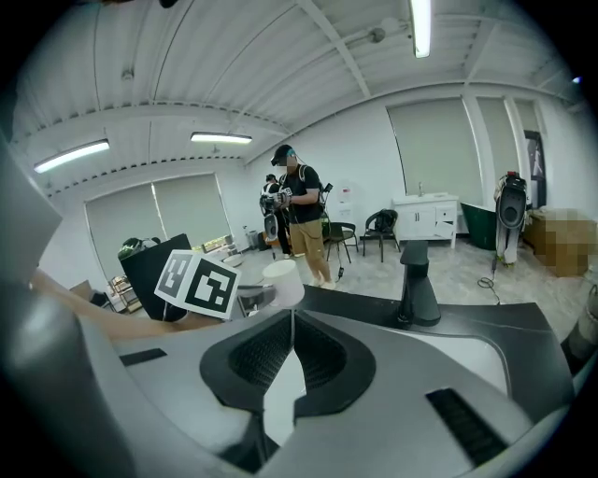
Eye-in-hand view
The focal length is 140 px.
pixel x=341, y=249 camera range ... 2.62 meters
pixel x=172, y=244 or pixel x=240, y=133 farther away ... pixel x=240, y=133
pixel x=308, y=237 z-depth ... 1.39 meters
